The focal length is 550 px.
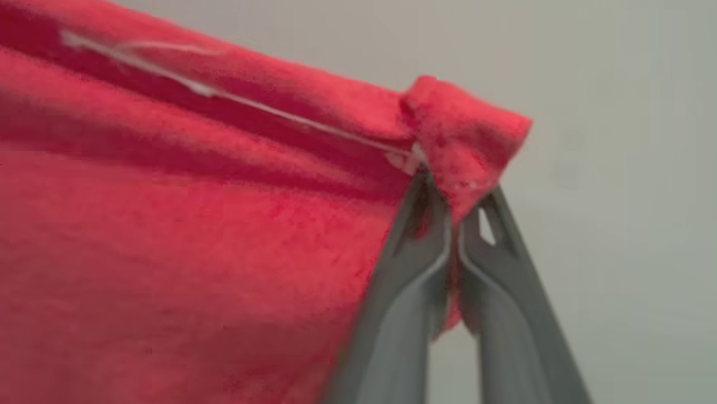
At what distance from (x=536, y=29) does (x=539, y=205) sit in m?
0.09

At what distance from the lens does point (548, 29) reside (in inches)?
8.79

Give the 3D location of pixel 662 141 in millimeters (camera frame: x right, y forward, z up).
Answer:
(143, 239, 27)

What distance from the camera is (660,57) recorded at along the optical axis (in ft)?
0.71

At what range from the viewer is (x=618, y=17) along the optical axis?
213 mm

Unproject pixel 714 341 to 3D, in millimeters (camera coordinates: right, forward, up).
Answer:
(209, 307, -83)

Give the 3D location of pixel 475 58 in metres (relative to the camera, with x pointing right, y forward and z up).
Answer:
(0.053, 0.238, 0.065)

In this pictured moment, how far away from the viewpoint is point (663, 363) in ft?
1.08

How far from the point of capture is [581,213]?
27.1cm

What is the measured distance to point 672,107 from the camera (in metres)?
0.23

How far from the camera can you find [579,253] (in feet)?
0.94

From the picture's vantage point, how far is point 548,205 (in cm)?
27.2

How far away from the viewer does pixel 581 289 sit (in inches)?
11.81
